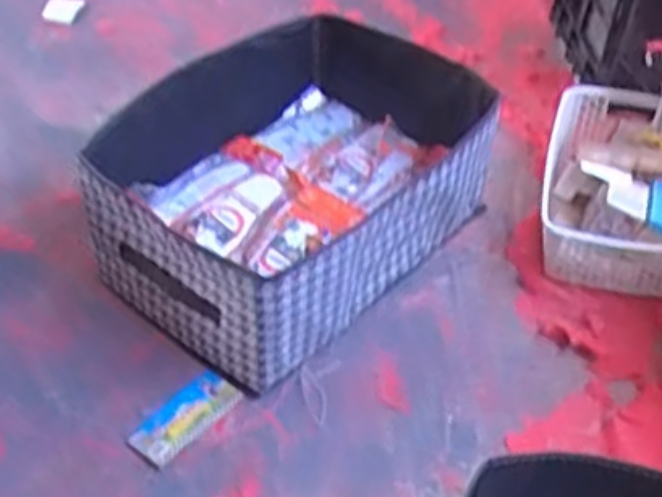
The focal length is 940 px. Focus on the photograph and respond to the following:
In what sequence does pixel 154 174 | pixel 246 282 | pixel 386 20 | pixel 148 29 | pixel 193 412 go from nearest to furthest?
pixel 246 282
pixel 193 412
pixel 154 174
pixel 148 29
pixel 386 20

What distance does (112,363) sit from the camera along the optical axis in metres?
1.053

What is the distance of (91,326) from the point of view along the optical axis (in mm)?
1091

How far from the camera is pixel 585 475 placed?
2.510 ft

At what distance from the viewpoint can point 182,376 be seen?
3.396ft

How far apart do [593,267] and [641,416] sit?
204 millimetres

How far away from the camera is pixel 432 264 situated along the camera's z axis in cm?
116.5

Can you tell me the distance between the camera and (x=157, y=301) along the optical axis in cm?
105.5

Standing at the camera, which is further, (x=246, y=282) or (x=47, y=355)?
(x=47, y=355)

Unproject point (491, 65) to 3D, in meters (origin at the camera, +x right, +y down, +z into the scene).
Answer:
(0.250, -0.284, 1.474)

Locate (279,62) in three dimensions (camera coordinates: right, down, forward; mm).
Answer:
(-66, -238, 1217)

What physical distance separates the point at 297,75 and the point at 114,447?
21.67 inches

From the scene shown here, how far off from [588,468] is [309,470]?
307 millimetres

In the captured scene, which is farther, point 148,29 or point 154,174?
point 148,29

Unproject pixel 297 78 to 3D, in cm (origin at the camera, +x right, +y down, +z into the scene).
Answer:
(-4.5, -22.4, 125.6)

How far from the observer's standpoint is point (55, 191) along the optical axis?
1.276 meters

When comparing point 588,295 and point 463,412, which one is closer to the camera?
point 463,412

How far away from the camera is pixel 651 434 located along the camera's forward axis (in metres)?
0.990

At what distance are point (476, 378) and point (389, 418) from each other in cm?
12.0

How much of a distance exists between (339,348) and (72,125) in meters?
0.587

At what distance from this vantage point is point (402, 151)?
124.7cm

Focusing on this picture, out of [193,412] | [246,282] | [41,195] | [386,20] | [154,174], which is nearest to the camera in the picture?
[246,282]

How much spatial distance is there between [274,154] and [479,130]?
275mm
